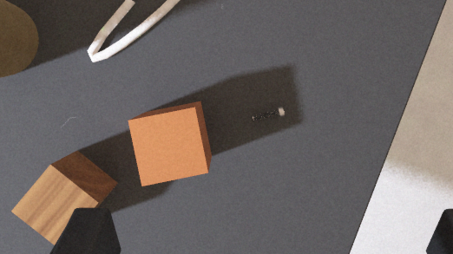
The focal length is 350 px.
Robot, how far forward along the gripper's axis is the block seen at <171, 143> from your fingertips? approx. 8.0 cm
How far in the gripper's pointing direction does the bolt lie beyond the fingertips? approx. 11.5 cm
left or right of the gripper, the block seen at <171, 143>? left
